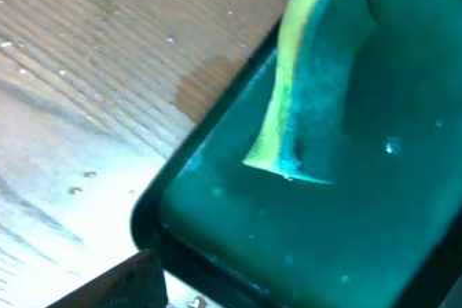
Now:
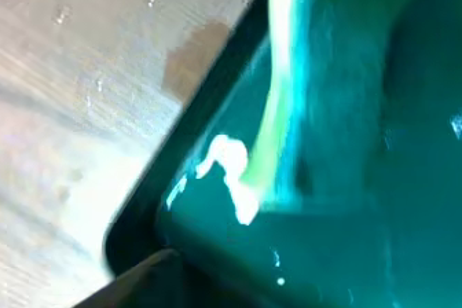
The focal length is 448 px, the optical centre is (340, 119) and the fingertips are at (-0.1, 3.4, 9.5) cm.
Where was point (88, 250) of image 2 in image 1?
[84, 242]
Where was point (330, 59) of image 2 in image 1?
[317, 77]
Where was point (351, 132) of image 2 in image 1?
[327, 128]
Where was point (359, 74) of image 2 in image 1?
[333, 89]
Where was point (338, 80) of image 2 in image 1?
[321, 91]
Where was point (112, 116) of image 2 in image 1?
[129, 124]
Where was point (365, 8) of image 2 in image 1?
[339, 48]
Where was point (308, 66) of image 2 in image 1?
[304, 79]
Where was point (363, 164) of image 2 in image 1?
[332, 154]
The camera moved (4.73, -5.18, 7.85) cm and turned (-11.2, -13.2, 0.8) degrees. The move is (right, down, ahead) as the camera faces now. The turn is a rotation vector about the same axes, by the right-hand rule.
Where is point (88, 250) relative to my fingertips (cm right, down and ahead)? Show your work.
Same point in image 1: (84, 242)
Lens distortion: small
Corrected for the turn = (84, 242) rotated by (11.2, 13.2, -0.8) degrees = (214, 147)
Shift in x = 214 - 88 = 126 px
Pixels from centre = 214 - 340 = -126 px
Depth = (focal length * move right - pixels from centre * move ahead) / shift = (448 * 4.73 - (-126) * 7.85) / 126 = (2119.04 - (-989.1)) / 126 = 3108.14 / 126 = 24.7 cm
Right of the camera = (x - centre x) * depth / focal length = (88 - 340) * 24.7 / 448 = -13.9 cm
Down from the camera = (y - centre y) * depth / focal length = (250 - 119) * 24.7 / 448 = 7.2 cm
Offset = (right, down, depth) - fingertips = (-13.9, 7.2, 24.7) - (-0.1, 3.4, 9.5) = (-13.8, 3.8, 15.2) cm
Would the fingertips close on that exact spot? no
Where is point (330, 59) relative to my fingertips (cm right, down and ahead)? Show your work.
Same point in image 1: (317, 77)
Lens distortion: small
Corrected for the turn = (317, 77) rotated by (11.2, 13.2, -0.8) degrees = (421, -16)
Shift in x = 421 - 330 = 91 px
Pixels from centre = 421 - 340 = 81 px
Depth = (focal length * move right - pixels from centre * move ahead) / shift = (448 * 4.73 - 81 * 7.85) / 91 = (2119.04 - 635.85) / 91 = 1483.19 / 91 = 16.3 cm
Right of the camera = (x - centre x) * depth / focal length = (330 - 340) * 16.3 / 448 = -0.4 cm
Down from the camera = (y - centre y) * depth / focal length = (59 - 119) * 16.3 / 448 = -2.2 cm
Offset = (right, down, depth) - fingertips = (-0.4, -2.2, 16.3) - (-0.1, 3.4, 9.5) = (-0.3, -5.6, 6.8) cm
Would the fingertips close on that exact spot? no
